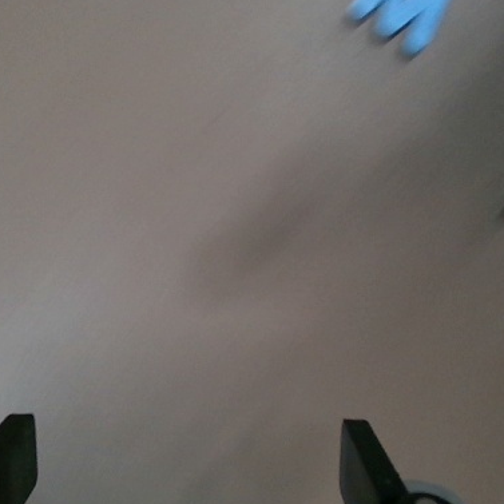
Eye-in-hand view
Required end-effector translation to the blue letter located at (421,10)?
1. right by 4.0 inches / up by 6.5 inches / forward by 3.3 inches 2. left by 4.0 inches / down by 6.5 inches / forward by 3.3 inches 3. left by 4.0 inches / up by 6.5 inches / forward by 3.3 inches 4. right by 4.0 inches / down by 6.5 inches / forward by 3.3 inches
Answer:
1
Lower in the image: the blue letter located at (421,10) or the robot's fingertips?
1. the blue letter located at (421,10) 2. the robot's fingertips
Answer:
2
